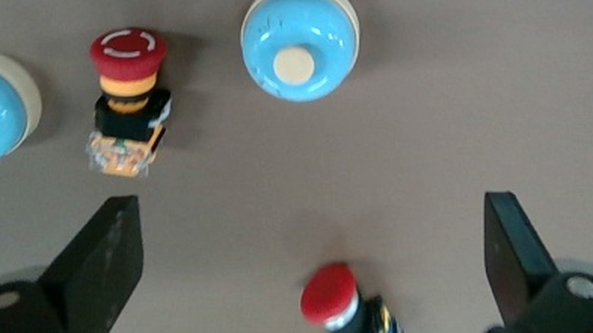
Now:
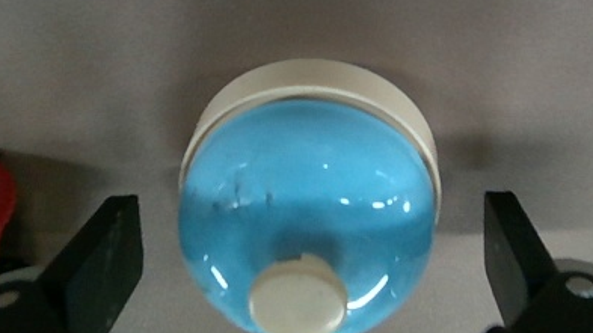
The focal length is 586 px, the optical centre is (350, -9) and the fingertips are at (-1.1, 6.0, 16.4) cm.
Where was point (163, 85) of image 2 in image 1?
out of view
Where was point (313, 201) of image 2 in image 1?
[301, 27]
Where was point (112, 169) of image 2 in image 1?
[208, 38]
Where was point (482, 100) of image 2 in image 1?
out of view
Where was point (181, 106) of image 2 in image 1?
[241, 3]
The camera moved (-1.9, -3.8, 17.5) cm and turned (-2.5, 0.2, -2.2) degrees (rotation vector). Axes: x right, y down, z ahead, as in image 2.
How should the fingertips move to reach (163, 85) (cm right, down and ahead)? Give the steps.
In image 1: out of view, so can't triangulate
Depth ≈ 14.4 cm
Right of the camera = (x - centre x) · depth / focal length = (163 - 350) · 14.4 / 586 = -4.6 cm
Down from the camera = (y - centre y) · depth / focal length = (85 - (-9)) · 14.4 / 586 = 2.3 cm
Offset = (right, down, depth) - fingertips = (-4.6, 2.3, 14.4) - (-1.1, 6.0, 16.4) = (-3.5, -3.7, -2.0) cm
If I closed now, would that point be between the fingertips? no
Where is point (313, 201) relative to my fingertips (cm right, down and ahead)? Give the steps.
In image 1: (301, 27)
Lens distortion: small
With the camera's turn undone = (301, 27) rotated by (2.5, -0.2, 2.2) degrees = (298, -1)
Parallax in y = -1 - 201 = -202 px
Pixels from centre = -1 - (-9) = 8 px
Depth = (focal length · move down - pixels from centre · move ahead) / parallax = (586 · (-3.8) - 8 · 17.5) / (-202) = (-2226.8 - 140) / (-202) = -2366.8 / (-202) = 11.7 cm
Right of the camera = (x - centre x) · depth / focal length = (313 - 350) · 11.7 / 586 = -0.7 cm
Down from the camera = (y - centre y) · depth / focal length = (201 - (-9)) · 11.7 / 586 = 4.2 cm
Offset = (right, down, depth) - fingertips = (-0.7, 4.2, 11.7) - (-1.1, 6.0, 16.4) = (0.4, -1.8, -4.7) cm
If I closed now, would that point be between the fingertips? no
